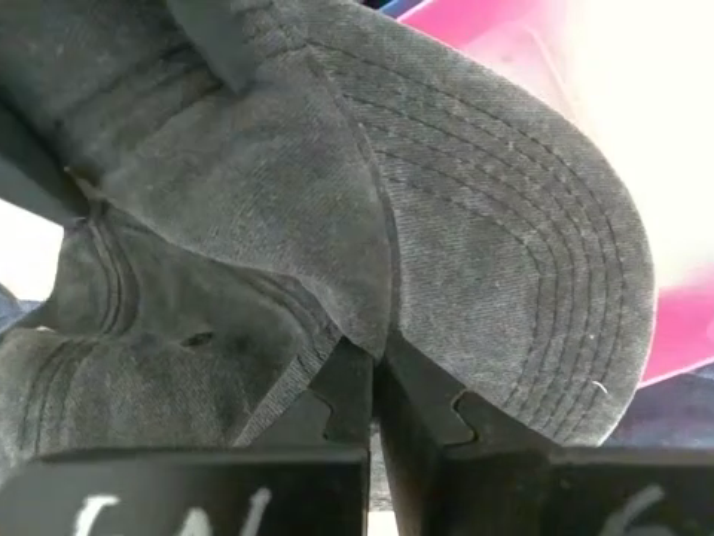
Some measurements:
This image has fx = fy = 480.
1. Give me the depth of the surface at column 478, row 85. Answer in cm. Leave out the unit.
10.5
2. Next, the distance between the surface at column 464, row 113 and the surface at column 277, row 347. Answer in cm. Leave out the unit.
6.7
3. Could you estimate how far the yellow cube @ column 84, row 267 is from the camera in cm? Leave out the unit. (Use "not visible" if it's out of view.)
not visible
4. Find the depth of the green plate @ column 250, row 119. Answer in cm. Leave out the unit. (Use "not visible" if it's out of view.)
not visible
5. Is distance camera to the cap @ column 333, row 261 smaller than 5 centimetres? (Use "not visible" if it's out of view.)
Nope.
